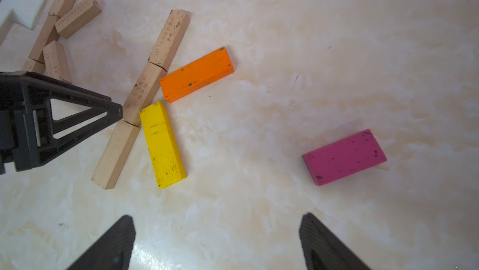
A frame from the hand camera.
(1) Which one's nearer, the magenta block @ 353,154 or the yellow block @ 169,168?
Solution: Pretty sure it's the magenta block.
(2) Which is of larger size, the magenta block @ 353,154 or the orange block @ 205,70?
Solution: The orange block, in real size.
(3) Confirm or deny: the yellow block @ 169,168 is wider than 0.07 meters. Answer yes or no.
Solution: No
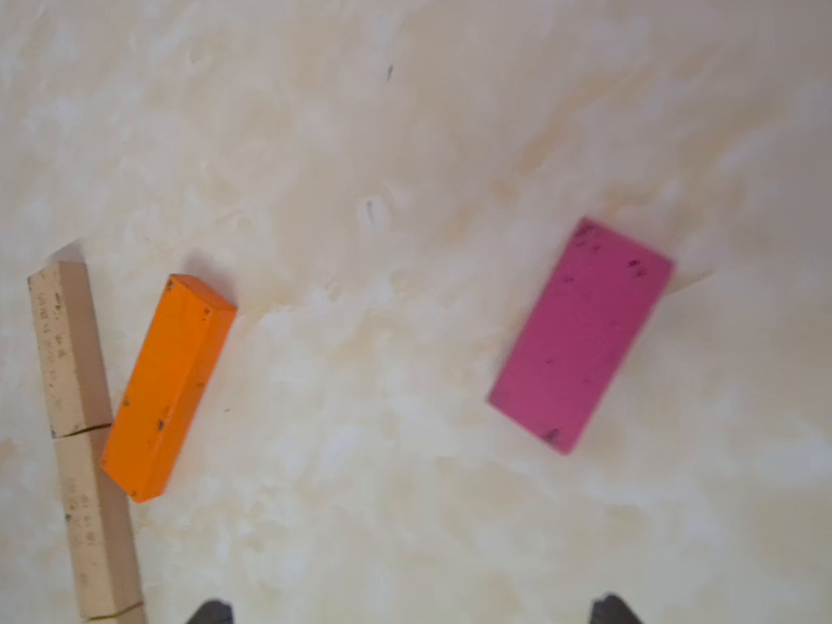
(4) Which one's nearer, the plain block @ 61,291 or the magenta block @ 600,295?
Solution: Pretty sure it's the magenta block.
(5) Confirm or deny: the plain block @ 61,291 is wider than 0.06 meters. Answer yes or no.
Solution: No
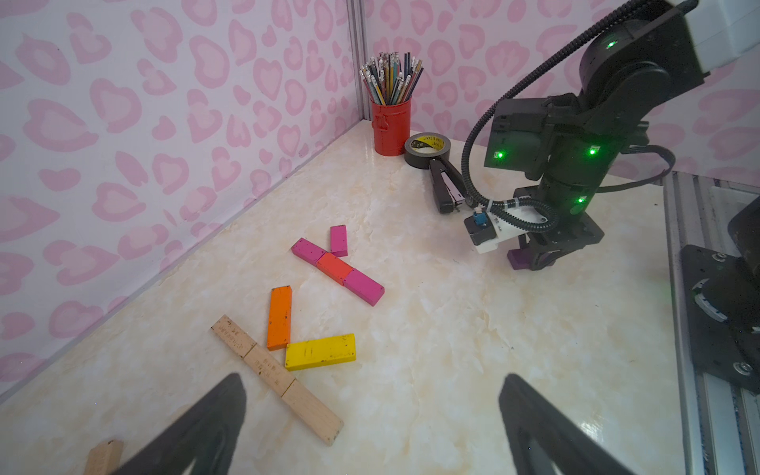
(6) Which one's nearer, the purple block @ 357,282 or the yellow block @ 333,350?
Solution: Pretty sure it's the yellow block.
(7) Confirm or deny: the tape roll is wider than 0.2 meters. Answer yes or no.
Solution: No
